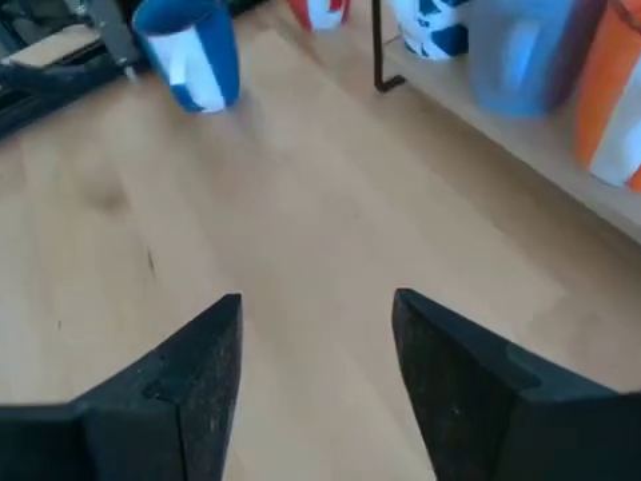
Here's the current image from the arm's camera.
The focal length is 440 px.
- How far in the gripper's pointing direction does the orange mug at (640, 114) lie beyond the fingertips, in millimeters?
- around 124 millimeters
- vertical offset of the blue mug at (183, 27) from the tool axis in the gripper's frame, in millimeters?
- 100 millimeters up
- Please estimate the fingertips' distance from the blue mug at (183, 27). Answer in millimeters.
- around 384 millimeters
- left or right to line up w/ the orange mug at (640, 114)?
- right
